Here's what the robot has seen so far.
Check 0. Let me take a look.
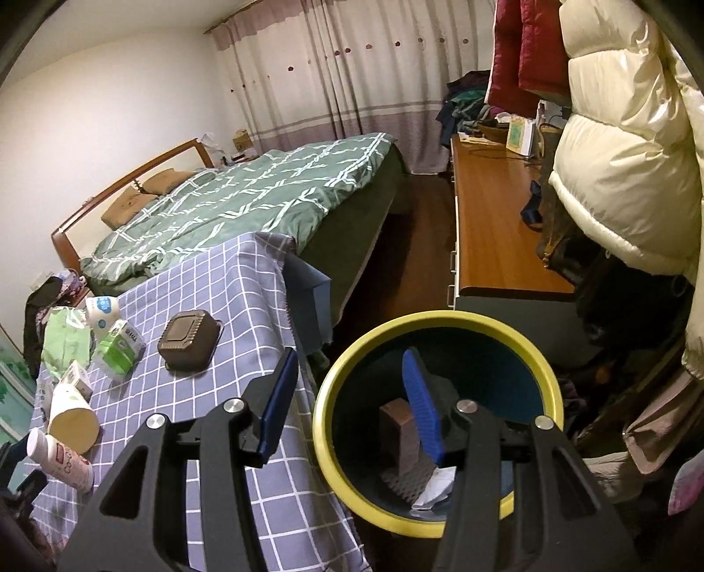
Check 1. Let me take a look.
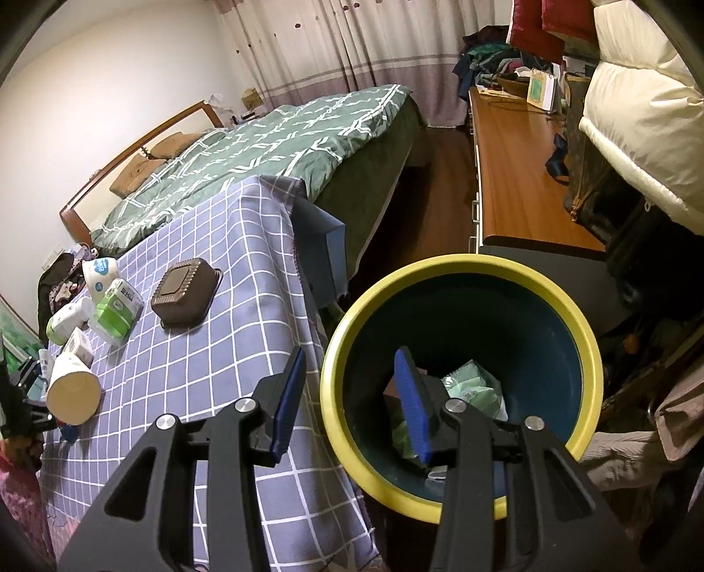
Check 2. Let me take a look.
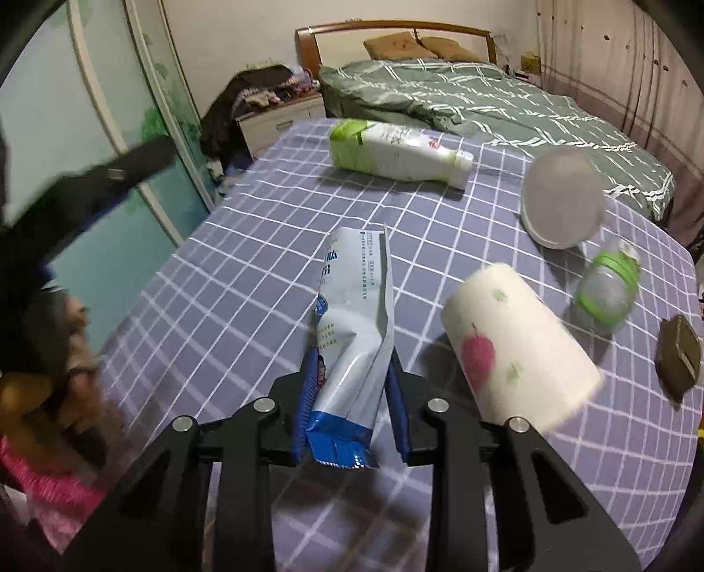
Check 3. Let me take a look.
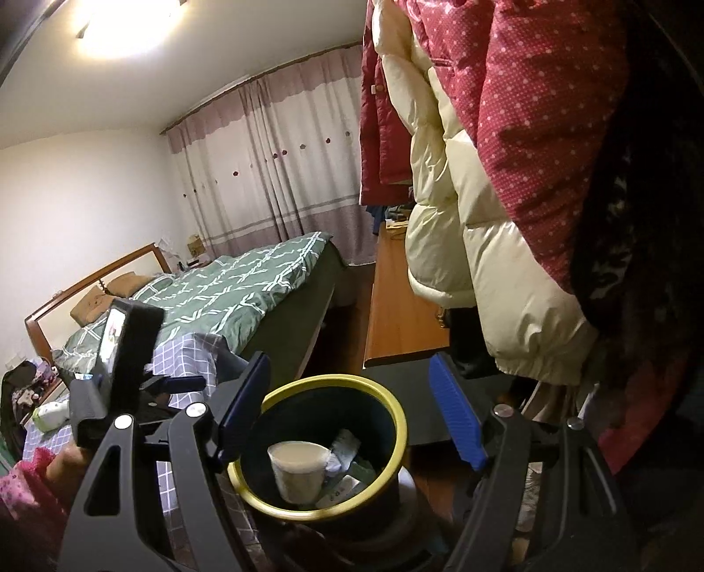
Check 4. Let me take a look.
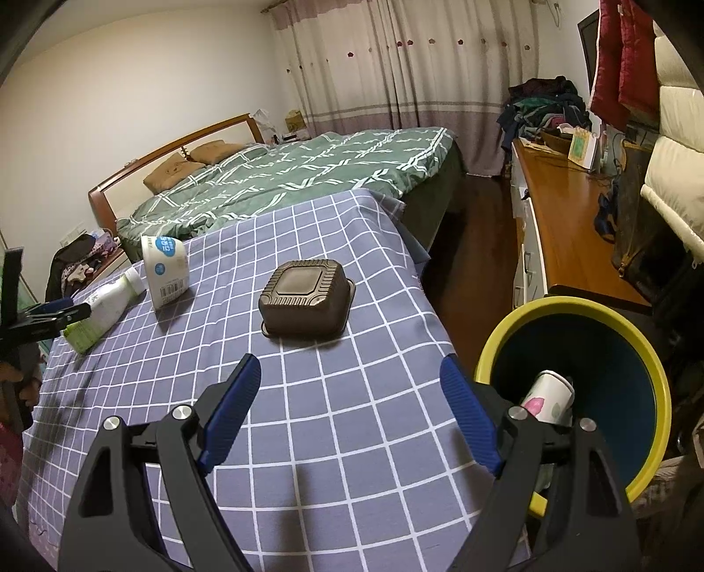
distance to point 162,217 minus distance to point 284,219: 105.2 cm
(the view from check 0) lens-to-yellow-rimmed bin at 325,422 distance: 22.3 cm
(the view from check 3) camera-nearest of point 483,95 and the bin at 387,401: point 483,95
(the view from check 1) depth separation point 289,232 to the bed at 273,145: 79.3 cm
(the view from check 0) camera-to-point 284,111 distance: 254.1 cm
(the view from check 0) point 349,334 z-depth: 127.0 cm
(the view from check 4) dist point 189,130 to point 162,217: 126.7 cm
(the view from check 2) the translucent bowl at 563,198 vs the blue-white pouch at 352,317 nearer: the blue-white pouch
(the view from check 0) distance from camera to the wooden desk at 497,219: 64.6 cm
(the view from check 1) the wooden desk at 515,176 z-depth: 52.6 cm
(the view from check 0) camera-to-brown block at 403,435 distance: 31.6 cm
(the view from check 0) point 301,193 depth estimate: 101.4 cm
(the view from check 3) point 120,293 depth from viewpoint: 187.5 cm
